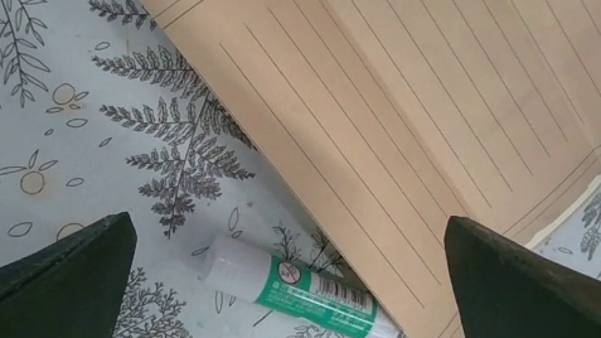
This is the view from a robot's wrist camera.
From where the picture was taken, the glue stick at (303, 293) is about 211 millimeters away.
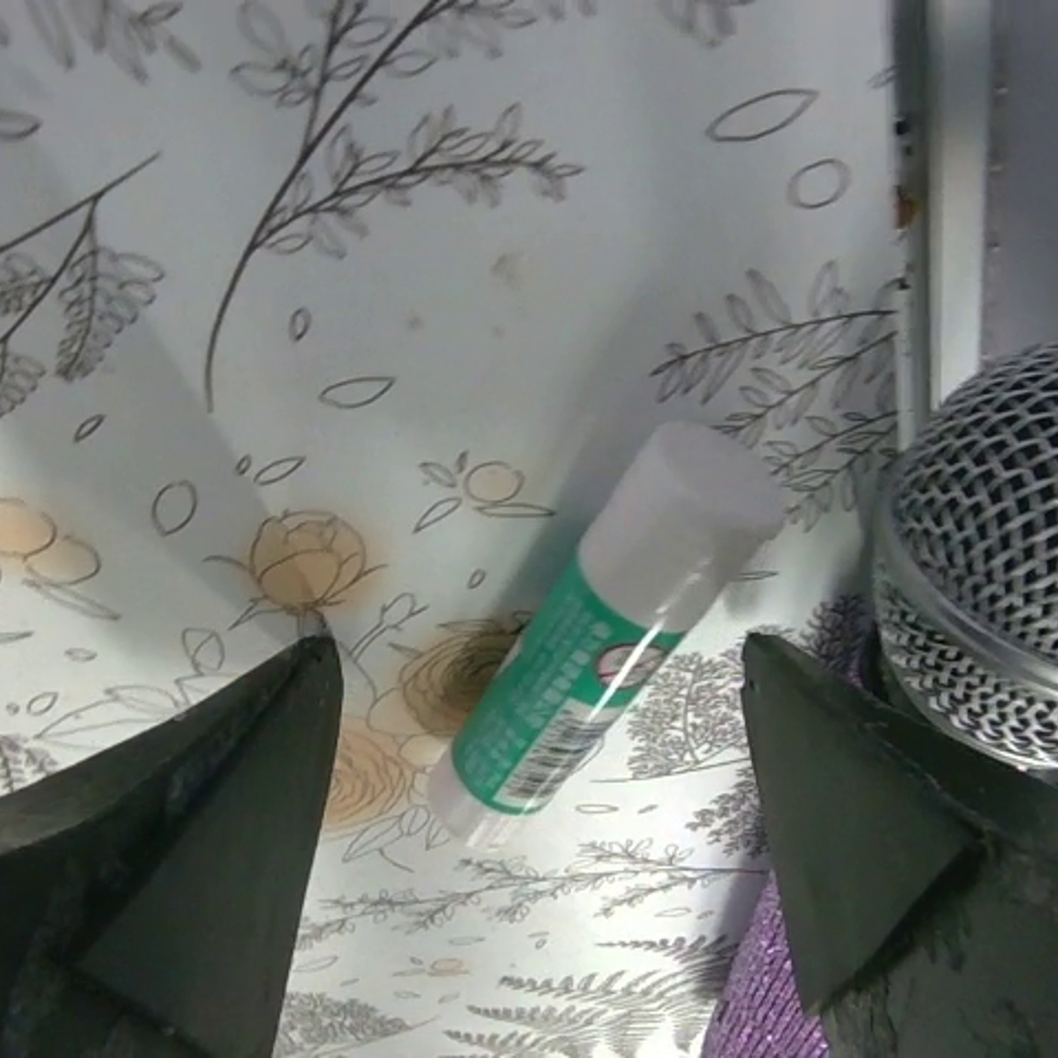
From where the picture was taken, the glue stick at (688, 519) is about 121 millimeters away.
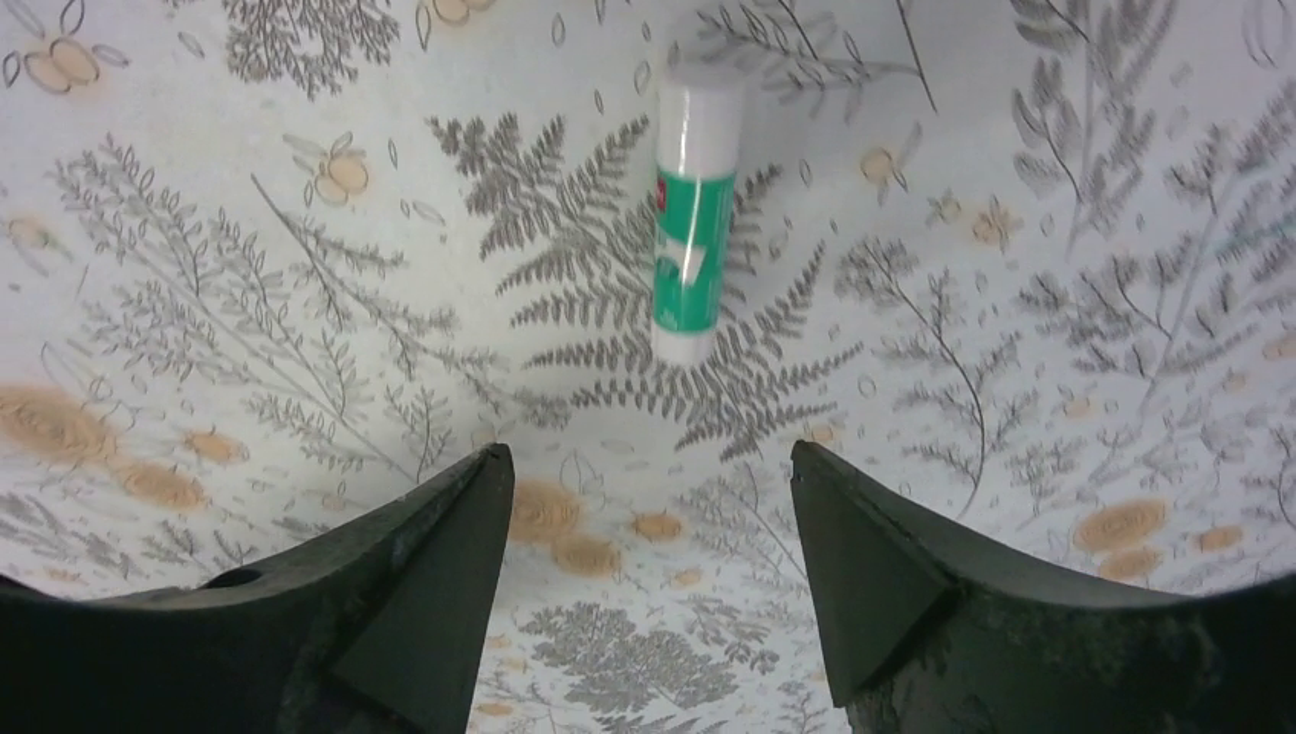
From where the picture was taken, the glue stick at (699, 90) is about 150 millimeters away.
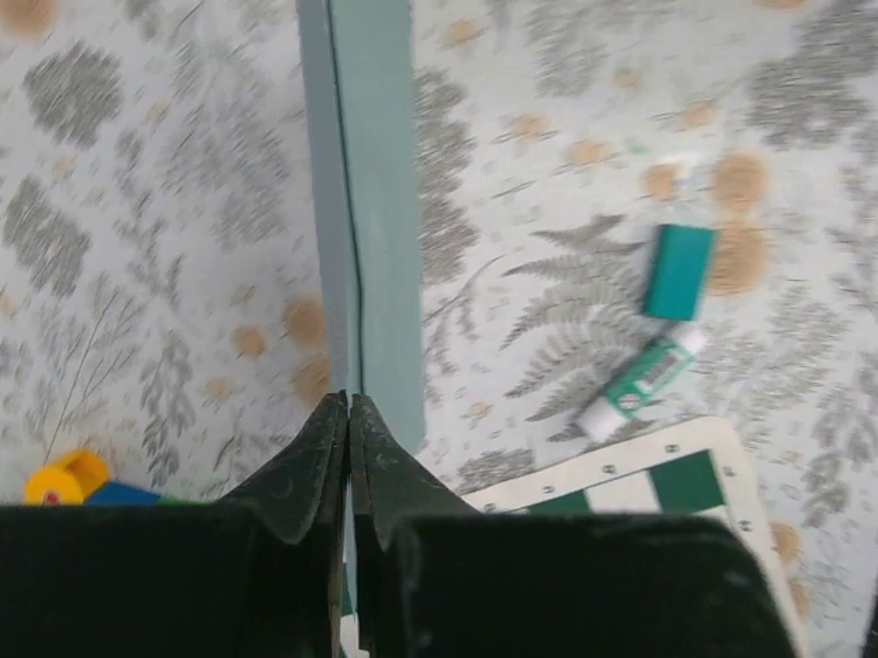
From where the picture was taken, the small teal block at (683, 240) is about 311 millimeters away.
